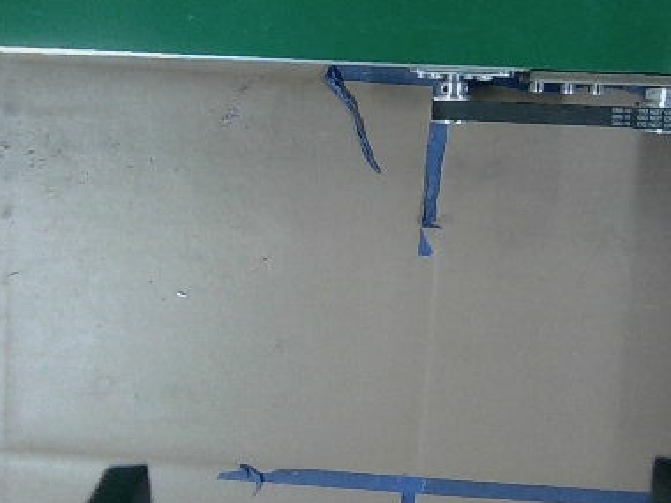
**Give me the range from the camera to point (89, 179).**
About 46.8 centimetres.

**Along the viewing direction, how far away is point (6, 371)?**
About 49.0 centimetres.

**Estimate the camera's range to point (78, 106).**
Its depth is about 46.1 centimetres.

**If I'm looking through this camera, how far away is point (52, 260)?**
47.7 centimetres, roughly.

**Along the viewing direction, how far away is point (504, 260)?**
I'd say 47.0 centimetres.

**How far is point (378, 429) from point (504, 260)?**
About 12.3 centimetres, straight-line.

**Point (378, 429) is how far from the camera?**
Approximately 49.0 centimetres.

